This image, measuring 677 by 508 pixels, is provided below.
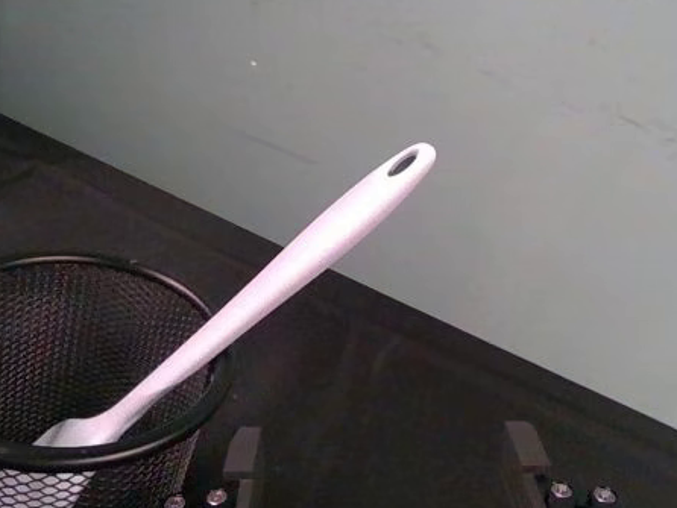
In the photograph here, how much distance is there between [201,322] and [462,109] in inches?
20.99

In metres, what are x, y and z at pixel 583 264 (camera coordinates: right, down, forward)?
(0.288, 0.012, 0.699)

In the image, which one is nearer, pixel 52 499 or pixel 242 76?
pixel 52 499

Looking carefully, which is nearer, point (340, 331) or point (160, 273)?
point (160, 273)

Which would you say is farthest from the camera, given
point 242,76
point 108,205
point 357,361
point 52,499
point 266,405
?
point 242,76

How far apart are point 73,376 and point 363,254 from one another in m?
0.575

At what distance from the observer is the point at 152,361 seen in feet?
0.713

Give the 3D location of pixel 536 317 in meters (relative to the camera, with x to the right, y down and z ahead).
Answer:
(0.246, 0.079, 0.743)

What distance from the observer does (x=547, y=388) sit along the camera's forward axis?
398 millimetres

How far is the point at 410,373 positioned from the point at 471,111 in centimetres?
39.2

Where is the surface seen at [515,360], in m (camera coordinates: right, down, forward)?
(0.122, 0.073, 0.415)

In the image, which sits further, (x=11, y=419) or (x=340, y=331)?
(x=340, y=331)

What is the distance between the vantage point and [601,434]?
379 mm

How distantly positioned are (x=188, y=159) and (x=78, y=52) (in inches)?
8.23

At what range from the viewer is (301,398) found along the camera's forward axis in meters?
0.333

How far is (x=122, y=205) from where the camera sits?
1.377 feet

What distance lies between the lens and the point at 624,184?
64.9 centimetres

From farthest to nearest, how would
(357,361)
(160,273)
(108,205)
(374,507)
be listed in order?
(108,205) > (357,361) > (374,507) > (160,273)

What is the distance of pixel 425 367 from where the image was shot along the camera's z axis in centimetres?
38.0

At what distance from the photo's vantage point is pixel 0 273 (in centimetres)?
19.0

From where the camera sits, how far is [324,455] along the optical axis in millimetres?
306

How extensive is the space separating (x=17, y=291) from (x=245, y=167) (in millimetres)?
600

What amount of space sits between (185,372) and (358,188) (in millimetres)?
74
